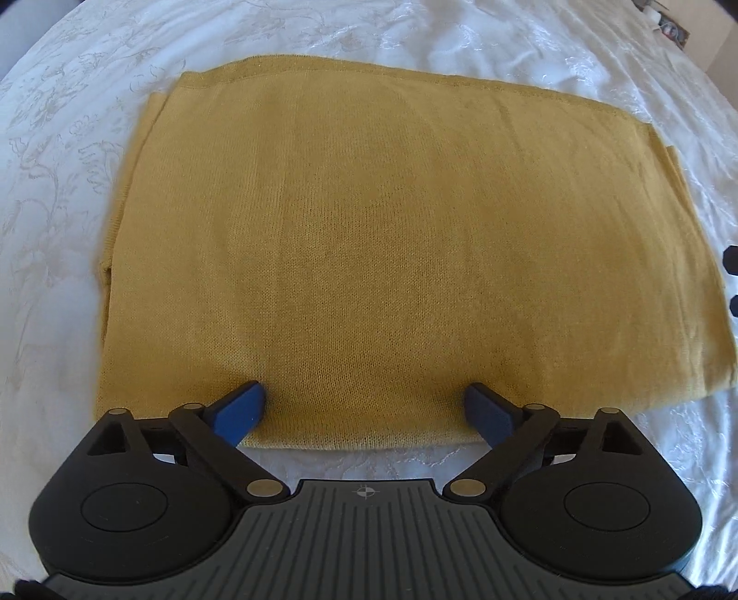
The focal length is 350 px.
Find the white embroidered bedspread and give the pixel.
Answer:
(69, 161)

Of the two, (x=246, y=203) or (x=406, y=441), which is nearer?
(x=406, y=441)

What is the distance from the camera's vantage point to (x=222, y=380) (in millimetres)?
135

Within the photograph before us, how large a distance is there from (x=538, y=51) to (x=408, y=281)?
1.008 ft

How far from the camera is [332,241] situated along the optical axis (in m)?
0.16

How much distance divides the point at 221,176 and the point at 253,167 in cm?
1.9

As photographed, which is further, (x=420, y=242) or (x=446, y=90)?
(x=446, y=90)

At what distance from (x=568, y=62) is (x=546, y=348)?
1.073 feet

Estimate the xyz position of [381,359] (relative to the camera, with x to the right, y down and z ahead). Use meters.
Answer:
(0.007, 0.022, 0.141)

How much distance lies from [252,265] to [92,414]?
0.371 ft

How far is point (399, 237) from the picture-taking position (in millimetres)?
159

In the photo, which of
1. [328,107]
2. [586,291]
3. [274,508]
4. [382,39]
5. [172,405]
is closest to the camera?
[274,508]

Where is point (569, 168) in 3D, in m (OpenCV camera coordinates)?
(0.134, -0.091, 0.183)

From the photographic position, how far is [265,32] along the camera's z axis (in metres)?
0.23

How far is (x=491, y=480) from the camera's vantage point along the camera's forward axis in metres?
0.06

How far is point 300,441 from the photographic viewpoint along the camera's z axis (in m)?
0.13

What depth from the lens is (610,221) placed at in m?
0.17

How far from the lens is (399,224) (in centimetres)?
16.1
